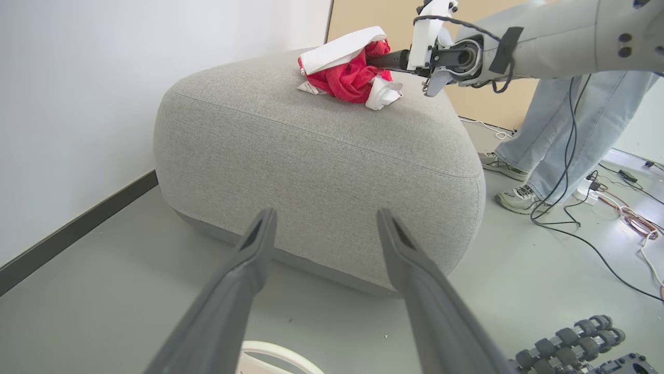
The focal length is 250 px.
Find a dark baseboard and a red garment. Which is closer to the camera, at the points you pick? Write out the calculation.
Dark baseboard: at (97, 217), depth ≈ 54.0 cm
Red garment: at (344, 79), depth ≈ 36.1 cm
Depths: 36.1 < 54.0
Closer to the camera: red garment
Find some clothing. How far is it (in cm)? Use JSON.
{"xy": [531, 152], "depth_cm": 104.5}
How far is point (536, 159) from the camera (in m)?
1.04
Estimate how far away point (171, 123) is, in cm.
38.5
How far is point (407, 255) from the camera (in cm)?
7.8
